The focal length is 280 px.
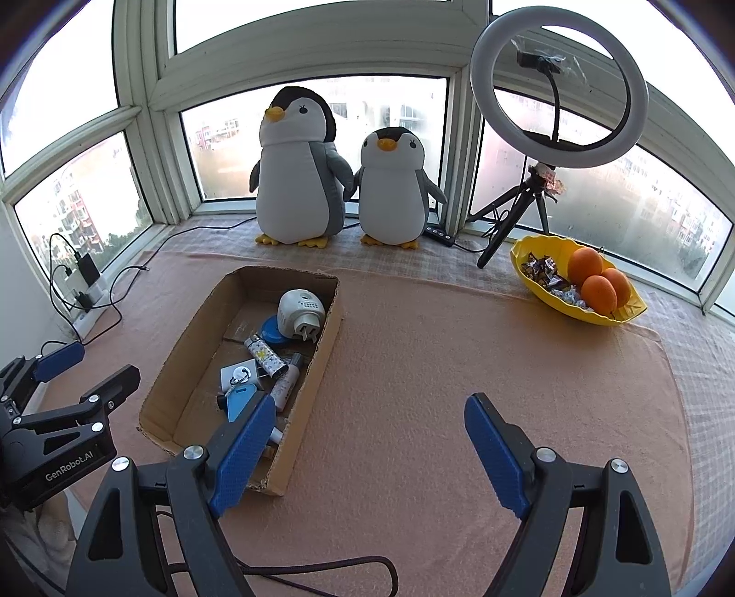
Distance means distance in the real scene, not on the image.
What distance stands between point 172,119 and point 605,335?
3.364ft

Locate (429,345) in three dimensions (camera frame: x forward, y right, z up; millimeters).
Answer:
(351, 76, -33)

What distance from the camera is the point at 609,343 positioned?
0.34 metres

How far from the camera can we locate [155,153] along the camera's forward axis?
465 millimetres

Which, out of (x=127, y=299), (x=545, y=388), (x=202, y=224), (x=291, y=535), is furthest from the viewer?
(x=202, y=224)

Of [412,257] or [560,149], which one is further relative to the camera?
[412,257]

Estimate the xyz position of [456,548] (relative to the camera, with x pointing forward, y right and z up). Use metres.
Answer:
(0.189, 0.082, -0.214)

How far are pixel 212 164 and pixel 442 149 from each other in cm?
55.8

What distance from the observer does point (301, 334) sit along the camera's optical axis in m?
0.31

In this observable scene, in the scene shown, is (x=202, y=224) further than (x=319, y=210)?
Yes

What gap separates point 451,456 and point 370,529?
0.11m

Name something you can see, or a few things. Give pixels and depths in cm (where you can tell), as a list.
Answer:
- blue stand (243, 399)
- tripod (558, 87)
- white plug adapter (301, 314): 30.5 cm
- open cardboard box (321, 363)
- white tube (284, 387): 28.7 cm
- patterned lighter (266, 357): 30.6 cm

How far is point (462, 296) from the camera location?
1.343 feet

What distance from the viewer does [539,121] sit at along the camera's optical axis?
1.106 ft

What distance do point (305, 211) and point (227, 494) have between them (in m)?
0.47

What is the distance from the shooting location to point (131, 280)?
0.47 metres

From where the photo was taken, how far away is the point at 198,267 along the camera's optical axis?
0.48 m

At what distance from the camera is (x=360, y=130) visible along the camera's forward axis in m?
0.45
